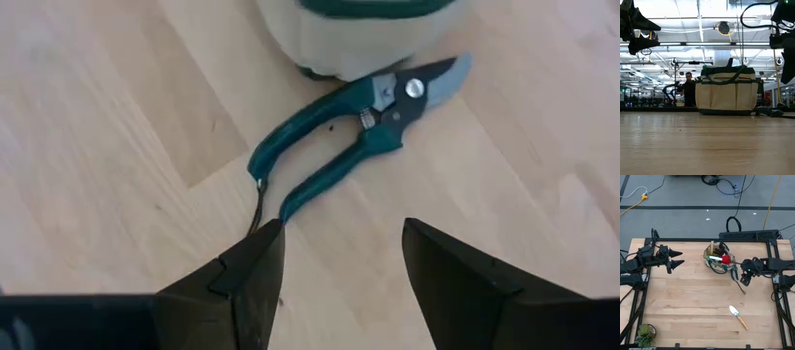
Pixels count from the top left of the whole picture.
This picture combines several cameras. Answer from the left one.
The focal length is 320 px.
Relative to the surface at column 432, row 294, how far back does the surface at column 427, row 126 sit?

12.7 centimetres

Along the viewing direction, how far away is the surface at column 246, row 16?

22.1 centimetres

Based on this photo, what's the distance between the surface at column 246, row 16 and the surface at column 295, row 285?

18.8 centimetres

